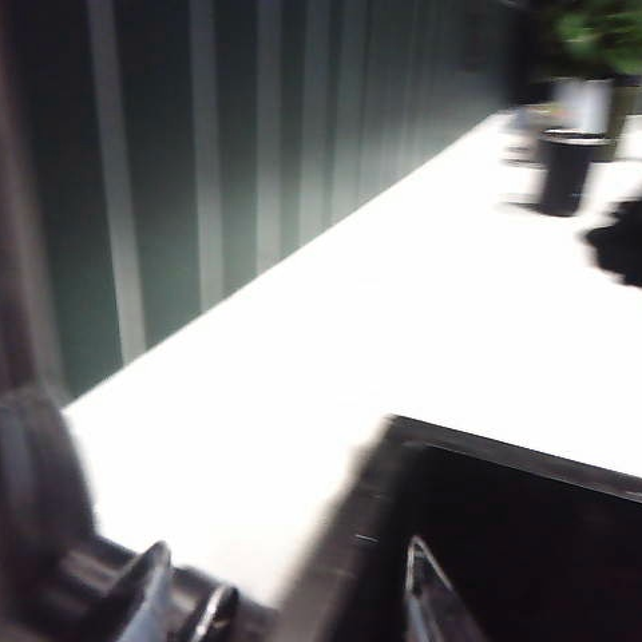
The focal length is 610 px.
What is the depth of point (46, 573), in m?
0.164
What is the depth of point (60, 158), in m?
0.256
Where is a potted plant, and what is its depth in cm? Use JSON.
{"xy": [606, 40], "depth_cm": 136.4}
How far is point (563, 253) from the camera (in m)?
0.738
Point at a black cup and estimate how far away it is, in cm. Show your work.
Pixel: (567, 153)
Endpoints: (556, 214), (573, 133)
Size in the image = sqrt((573 - 556)^2 + (214 - 133)^2) = 83 px
True size ≈ 11.1 cm
Distance from the camera = focal length * true size / size in the image = 610 * 11.1 / 83 = 81.6 cm
